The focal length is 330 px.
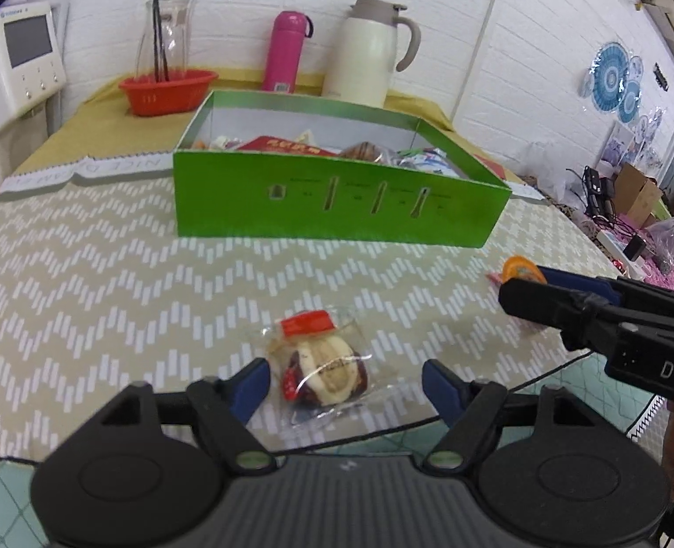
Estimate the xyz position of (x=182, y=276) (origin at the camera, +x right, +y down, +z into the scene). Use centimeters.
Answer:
(-10.1, 0.1, 19.7)

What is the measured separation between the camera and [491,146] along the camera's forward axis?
0.867 metres

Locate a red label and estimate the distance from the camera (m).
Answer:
(307, 324), 0.160 m

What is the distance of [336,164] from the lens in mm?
213

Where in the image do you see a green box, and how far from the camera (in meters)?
(336, 203), 0.235 meters

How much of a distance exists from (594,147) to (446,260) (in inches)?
51.21

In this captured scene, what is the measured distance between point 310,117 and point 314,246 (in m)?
0.217

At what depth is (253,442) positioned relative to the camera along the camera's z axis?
0.214ft

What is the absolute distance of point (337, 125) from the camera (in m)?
0.390

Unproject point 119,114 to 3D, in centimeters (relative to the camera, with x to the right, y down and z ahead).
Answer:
(-38.1, -27.9, 42.7)

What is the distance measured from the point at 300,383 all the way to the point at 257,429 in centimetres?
3.2

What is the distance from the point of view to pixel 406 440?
14.6cm

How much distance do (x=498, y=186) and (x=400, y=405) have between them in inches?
8.84

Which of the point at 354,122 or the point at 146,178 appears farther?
the point at 354,122

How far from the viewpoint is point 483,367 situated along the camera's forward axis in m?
0.192

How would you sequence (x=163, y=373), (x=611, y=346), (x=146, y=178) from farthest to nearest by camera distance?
(x=146, y=178)
(x=163, y=373)
(x=611, y=346)

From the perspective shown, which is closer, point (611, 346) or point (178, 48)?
point (611, 346)

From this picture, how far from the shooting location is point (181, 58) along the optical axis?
425 millimetres

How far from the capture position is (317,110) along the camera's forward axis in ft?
1.218
